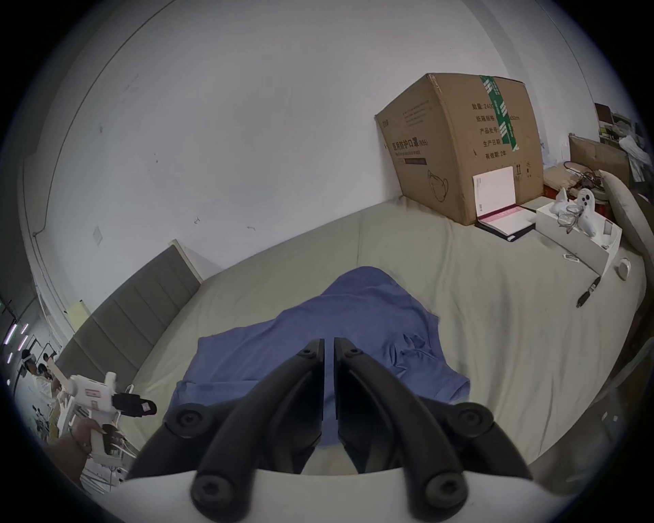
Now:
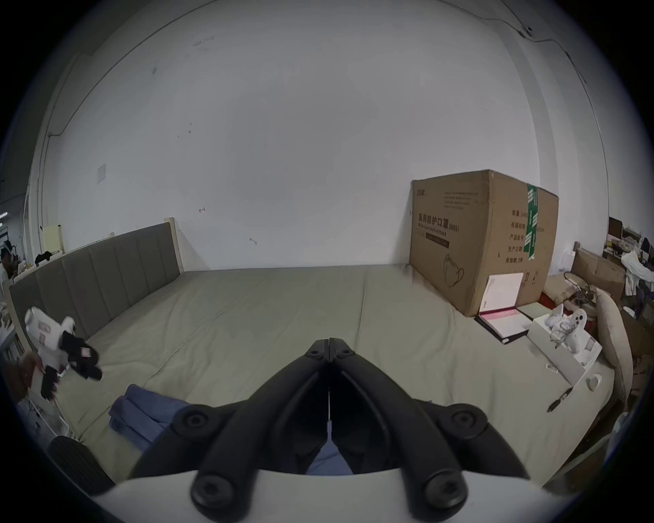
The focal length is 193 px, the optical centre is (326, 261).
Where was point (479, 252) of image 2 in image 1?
[452, 156]
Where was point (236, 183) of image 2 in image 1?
[215, 185]
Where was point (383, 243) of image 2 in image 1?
[369, 183]
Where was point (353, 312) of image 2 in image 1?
[351, 253]
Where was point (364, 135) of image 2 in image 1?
[311, 92]
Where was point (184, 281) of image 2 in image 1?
[205, 288]
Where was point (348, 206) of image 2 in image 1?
[323, 162]
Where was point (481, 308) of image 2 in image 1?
[479, 213]
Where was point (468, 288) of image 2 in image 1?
[457, 196]
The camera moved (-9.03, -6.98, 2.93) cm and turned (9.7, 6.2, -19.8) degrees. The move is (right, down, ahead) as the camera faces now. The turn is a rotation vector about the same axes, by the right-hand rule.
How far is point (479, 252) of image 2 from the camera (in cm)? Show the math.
Match in image 1: (452, 156)
Lens distortion: too large to triangulate
Depth ≈ 49.6 cm
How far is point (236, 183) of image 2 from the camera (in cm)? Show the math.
Match in image 1: (215, 185)
Lens distortion: too large to triangulate
Depth ≈ 97.7 cm
